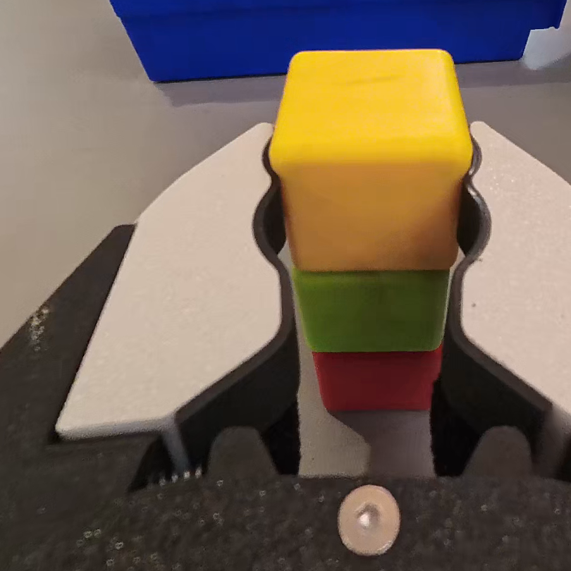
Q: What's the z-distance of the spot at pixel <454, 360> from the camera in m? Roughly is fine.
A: ~0.07 m
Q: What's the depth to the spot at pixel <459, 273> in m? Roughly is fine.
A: ~0.08 m
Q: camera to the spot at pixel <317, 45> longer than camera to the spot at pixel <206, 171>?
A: yep
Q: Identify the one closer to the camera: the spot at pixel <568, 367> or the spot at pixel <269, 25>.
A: the spot at pixel <568, 367>
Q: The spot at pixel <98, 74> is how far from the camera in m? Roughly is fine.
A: ~0.37 m
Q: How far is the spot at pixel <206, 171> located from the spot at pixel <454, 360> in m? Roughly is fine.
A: ~0.06 m
